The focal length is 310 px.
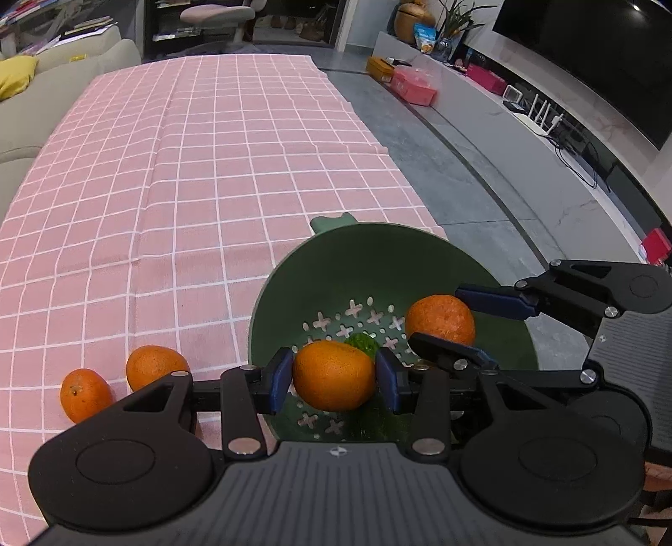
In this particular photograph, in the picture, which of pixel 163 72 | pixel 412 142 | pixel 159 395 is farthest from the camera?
pixel 412 142

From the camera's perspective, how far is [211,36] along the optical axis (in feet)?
5.554

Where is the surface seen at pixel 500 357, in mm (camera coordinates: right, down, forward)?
(127, 60, 216)

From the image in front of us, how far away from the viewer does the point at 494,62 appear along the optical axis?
4.744 ft

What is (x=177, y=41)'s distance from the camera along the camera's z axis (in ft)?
5.354

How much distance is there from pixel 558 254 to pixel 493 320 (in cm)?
123.2

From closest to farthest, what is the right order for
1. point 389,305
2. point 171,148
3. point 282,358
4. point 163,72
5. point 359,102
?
point 282,358 → point 389,305 → point 171,148 → point 163,72 → point 359,102

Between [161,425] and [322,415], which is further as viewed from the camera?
[322,415]

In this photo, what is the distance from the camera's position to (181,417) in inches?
2.76

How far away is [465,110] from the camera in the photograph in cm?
150.4

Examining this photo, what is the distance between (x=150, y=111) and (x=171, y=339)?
0.432m

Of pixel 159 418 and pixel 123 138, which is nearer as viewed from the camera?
pixel 159 418

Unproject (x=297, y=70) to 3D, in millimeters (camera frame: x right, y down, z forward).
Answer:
(-98, -500, 620)

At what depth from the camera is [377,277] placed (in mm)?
258

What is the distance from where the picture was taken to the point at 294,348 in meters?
0.228

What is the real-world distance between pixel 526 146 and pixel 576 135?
307 mm

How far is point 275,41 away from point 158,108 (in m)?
2.660

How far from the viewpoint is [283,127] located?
436mm

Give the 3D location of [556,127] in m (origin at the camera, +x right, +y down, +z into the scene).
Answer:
(1.117, -0.780, 1.165)

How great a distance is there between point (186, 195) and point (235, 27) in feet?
7.194

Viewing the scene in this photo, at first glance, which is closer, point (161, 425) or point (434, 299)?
point (161, 425)

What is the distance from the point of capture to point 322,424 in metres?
0.208

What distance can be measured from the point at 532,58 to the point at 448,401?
197.8 centimetres
